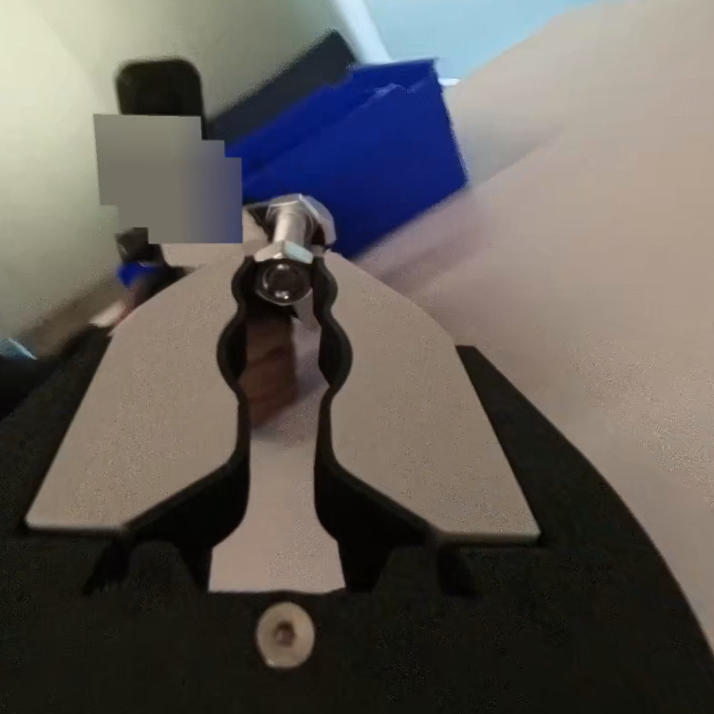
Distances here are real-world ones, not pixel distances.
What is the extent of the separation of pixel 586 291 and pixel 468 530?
0.713ft

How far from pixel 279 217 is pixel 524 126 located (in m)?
0.362

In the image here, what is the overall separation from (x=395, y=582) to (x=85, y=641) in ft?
0.108

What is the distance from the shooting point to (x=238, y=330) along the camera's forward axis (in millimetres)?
98

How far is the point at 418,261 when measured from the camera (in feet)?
1.137

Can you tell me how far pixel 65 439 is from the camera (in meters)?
0.069

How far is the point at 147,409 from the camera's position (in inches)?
2.94

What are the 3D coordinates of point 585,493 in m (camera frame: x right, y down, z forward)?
(0.029, 0.017, 0.075)

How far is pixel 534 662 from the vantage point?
5.5 centimetres

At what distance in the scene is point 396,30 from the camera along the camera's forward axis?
1.080m

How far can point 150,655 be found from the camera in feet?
0.160

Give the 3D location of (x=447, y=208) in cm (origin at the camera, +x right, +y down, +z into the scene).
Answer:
(6.7, -11.8, 38.5)

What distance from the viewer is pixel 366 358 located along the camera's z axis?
9.0 centimetres

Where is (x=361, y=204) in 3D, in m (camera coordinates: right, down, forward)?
(0.002, -0.121, 0.376)

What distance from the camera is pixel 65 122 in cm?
107.8

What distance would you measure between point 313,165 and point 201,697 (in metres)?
0.341
